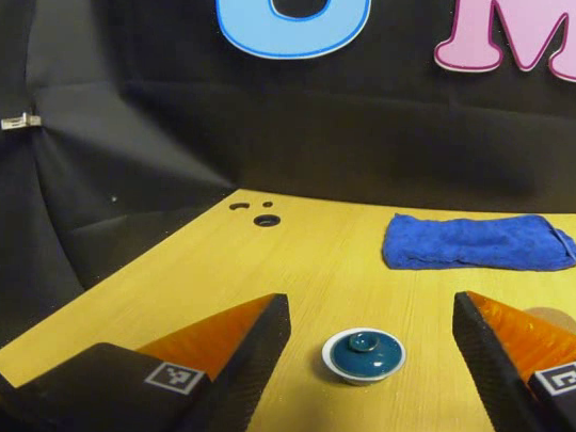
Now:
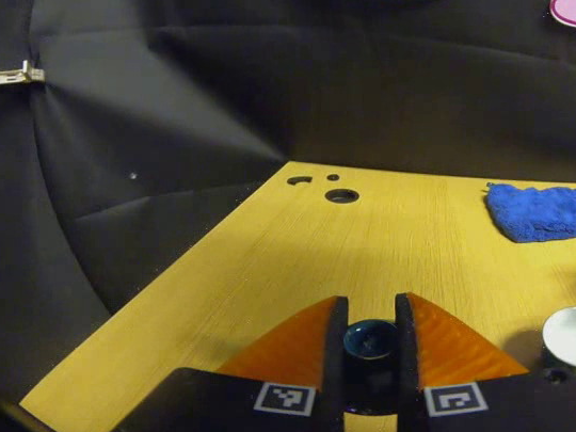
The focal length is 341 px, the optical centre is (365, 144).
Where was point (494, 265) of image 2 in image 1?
[360, 286]
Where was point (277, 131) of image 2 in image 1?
[226, 165]
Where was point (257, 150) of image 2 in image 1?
[211, 180]
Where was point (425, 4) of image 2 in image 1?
[319, 62]
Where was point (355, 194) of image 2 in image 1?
[278, 219]
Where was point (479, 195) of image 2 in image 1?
[385, 224]
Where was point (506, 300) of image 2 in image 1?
[347, 316]
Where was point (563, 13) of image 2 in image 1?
[448, 59]
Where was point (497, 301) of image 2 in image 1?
[340, 315]
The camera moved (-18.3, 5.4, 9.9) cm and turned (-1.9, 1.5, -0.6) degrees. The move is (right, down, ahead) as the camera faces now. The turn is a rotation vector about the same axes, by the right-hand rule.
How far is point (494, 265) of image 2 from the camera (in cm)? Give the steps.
Same point in image 1: (360, 286)
Lens distortion: too large to triangulate
Estimated depth ≈ 37.0 cm
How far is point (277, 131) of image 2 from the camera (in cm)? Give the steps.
Same point in image 1: (226, 165)
Lens distortion: too large to triangulate
Estimated depth ≈ 61.9 cm
